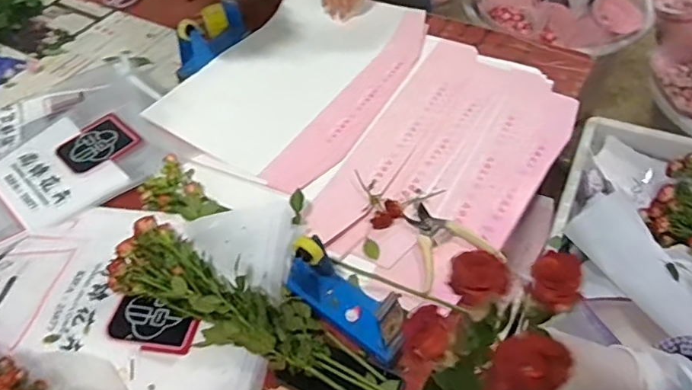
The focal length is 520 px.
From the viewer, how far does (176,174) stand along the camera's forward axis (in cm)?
94.8

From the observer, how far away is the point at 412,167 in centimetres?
92.2

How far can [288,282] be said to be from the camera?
2.517ft

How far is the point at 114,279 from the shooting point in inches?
31.84

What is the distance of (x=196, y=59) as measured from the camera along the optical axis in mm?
1130

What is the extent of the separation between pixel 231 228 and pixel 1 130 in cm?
61.7

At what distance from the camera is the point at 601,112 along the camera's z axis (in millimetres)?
2212

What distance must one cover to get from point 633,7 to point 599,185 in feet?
2.710

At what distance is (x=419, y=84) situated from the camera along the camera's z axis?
1032 mm

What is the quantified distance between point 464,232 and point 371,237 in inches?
5.78

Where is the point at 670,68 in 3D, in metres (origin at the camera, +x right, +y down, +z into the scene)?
(0.945, -0.369, 1.493)

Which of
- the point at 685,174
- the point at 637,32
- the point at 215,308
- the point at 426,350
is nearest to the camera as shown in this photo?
the point at 426,350

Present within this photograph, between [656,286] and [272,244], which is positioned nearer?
[272,244]

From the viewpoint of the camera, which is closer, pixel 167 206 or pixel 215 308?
pixel 215 308

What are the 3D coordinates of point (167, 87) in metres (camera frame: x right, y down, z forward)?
(-0.394, -0.237, 1.161)

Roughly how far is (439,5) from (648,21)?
708mm

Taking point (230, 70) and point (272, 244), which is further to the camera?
point (230, 70)

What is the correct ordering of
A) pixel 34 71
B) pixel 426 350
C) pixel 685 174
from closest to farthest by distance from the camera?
pixel 426 350
pixel 685 174
pixel 34 71

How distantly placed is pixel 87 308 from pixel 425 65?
2.492ft

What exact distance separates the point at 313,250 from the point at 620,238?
2.011 feet

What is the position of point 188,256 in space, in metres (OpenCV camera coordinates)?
(-0.230, 0.089, 0.770)

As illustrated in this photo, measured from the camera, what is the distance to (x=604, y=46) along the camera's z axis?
163.9 cm

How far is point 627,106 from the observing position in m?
2.201
